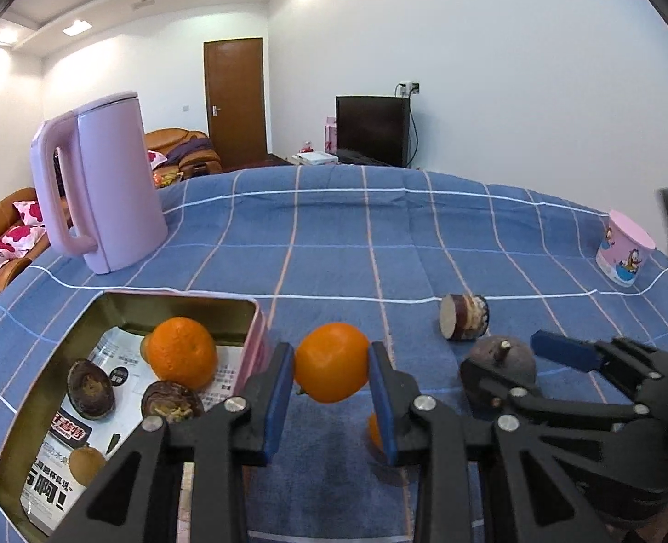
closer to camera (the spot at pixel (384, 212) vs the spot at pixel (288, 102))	The spot at pixel (384, 212).
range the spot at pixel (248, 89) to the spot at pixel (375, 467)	444 centimeters.
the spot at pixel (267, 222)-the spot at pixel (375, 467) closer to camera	The spot at pixel (375, 467).
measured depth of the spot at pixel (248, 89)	335 centimeters.
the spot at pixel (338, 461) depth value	12 centimeters.
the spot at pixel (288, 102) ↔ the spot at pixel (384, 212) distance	340 centimeters.
